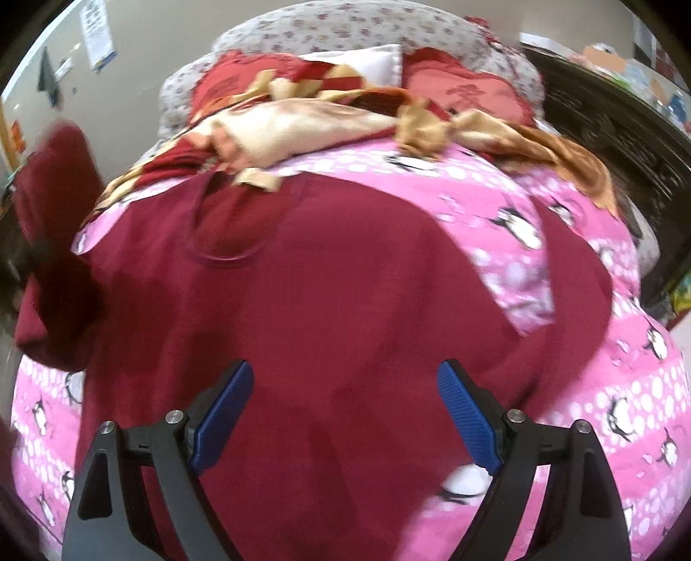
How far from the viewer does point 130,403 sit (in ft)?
0.47

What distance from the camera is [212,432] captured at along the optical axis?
0.228ft

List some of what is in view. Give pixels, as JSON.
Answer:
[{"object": "grey floral quilt", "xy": [345, 25]}, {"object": "pink blanket", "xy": [612, 375]}]

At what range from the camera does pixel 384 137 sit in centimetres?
28.3

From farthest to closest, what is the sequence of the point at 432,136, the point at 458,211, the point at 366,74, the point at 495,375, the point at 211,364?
1. the point at 366,74
2. the point at 432,136
3. the point at 458,211
4. the point at 211,364
5. the point at 495,375

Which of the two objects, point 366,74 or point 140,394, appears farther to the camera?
point 366,74

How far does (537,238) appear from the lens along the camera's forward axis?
196 millimetres

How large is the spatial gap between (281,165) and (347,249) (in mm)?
142

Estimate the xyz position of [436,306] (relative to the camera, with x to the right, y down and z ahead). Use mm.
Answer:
(59, 11, 166)

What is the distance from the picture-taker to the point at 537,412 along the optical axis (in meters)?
0.11

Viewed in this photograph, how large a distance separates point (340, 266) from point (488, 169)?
8.17 inches

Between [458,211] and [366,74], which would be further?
[366,74]

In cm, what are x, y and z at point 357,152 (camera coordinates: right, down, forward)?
(1.2, -14.9, 25.9)

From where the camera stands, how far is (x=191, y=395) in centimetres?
14.5

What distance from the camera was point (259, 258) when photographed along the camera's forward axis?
0.18 metres

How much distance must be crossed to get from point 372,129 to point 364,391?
0.914 ft

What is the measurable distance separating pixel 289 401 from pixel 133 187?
359mm

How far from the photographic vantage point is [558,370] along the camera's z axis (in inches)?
4.78
